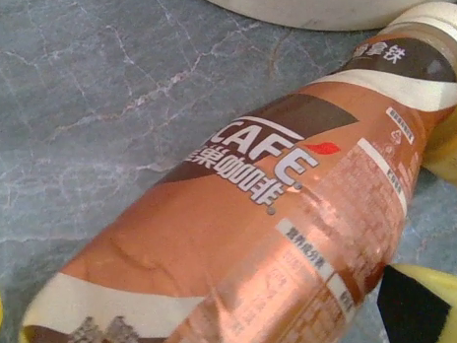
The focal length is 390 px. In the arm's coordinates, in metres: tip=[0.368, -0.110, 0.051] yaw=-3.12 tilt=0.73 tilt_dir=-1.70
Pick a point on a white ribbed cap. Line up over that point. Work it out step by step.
White ribbed cap: pixel (451, 18)
Where the gripper would land: (188, 285)
Gap right in the image: about 0.088 m
Gap up in the image: about 0.080 m
Image right, in the arm's axes = (cos(yaw), sin(yaw)) = (cos(-3.12), sin(-3.12)) = (-1.000, -0.022)
Image up, in the arm's axes = (-sin(yaw), cos(yaw)) = (0.022, -1.000)
Move = gap right * image right + gap up * image up = 0.088 * (-1.000, -0.022) + 0.080 * (0.022, -1.000) = (-0.086, -0.082) m
Target = tip + move = (0.368, -0.110) + (-0.086, -0.082) = (0.282, -0.192) m
Distance to move = sqrt((-0.086)^2 + (-0.082)^2) = 0.119 m
Lined up to begin with (within 0.02 m)? 0.119 >= 0.02, so no
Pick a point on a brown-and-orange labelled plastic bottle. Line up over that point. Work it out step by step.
Brown-and-orange labelled plastic bottle: pixel (237, 271)
Where the gripper would land: (188, 285)
Gap right in the image: about 0.006 m
Gap up in the image: about 0.005 m
Image right, in the arm's axes = (cos(yaw), sin(yaw)) = (cos(-3.12), sin(-3.12)) = (-1.000, -0.022)
Image up, in the arm's axes = (-sin(yaw), cos(yaw)) = (0.022, -1.000)
Move = gap right * image right + gap up * image up = 0.006 * (-1.000, -0.022) + 0.005 * (0.022, -1.000) = (-0.006, -0.005) m
Target = tip + move = (0.368, -0.110) + (-0.006, -0.005) = (0.362, -0.115) m
Distance to move = sqrt((-0.006)^2 + (-0.005)^2) = 0.008 m
Lined up to begin with (within 0.02 m)? 0.008 < 0.02, so yes
